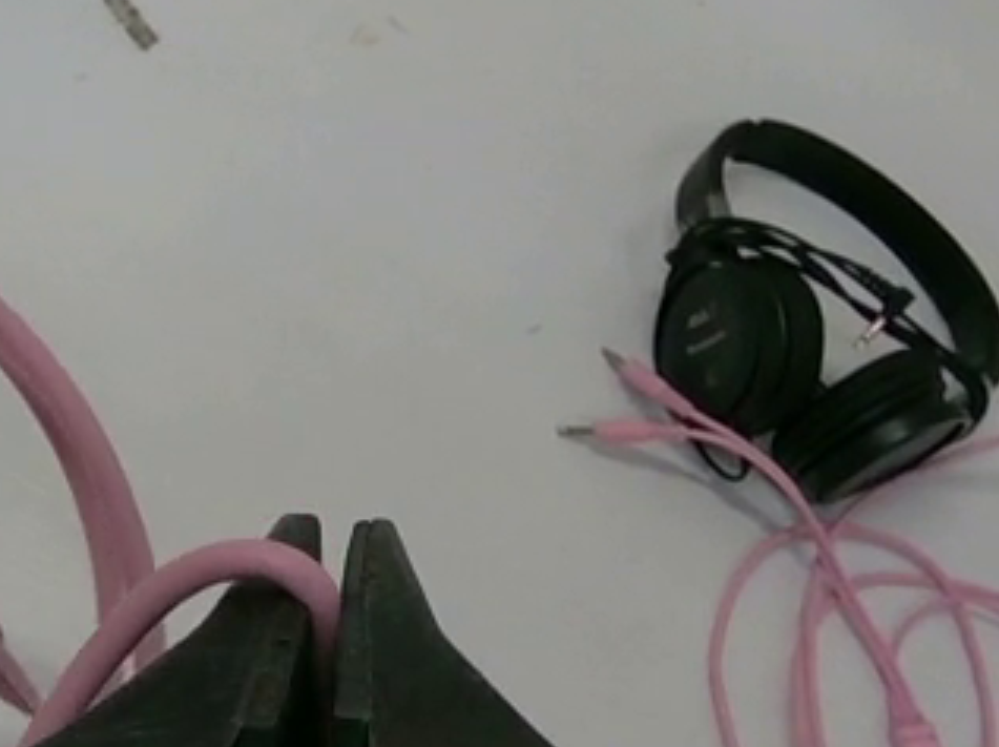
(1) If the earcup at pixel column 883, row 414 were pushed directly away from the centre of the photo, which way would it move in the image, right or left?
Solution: right
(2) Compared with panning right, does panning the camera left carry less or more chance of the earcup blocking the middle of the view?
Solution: less
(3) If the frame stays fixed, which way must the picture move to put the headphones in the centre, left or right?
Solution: left
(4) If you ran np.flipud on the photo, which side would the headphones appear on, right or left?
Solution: right
